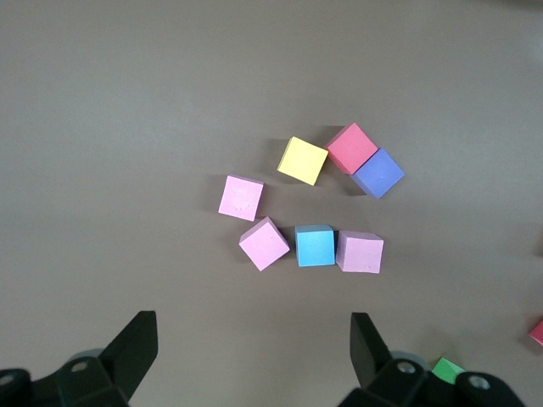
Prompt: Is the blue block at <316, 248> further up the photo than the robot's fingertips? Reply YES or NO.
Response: YES

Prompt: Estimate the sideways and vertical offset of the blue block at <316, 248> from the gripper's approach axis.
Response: right by 8 cm, down by 4 cm

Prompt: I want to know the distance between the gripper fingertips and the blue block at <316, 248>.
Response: 40 cm

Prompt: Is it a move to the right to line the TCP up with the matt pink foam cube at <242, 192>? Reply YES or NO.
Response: NO

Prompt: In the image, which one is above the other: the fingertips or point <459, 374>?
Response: the fingertips

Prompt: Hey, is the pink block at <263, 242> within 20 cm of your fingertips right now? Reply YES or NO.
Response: NO

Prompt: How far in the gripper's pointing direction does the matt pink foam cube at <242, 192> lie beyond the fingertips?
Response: 38 cm

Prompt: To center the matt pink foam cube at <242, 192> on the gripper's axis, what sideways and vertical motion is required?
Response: left by 4 cm, up by 5 cm

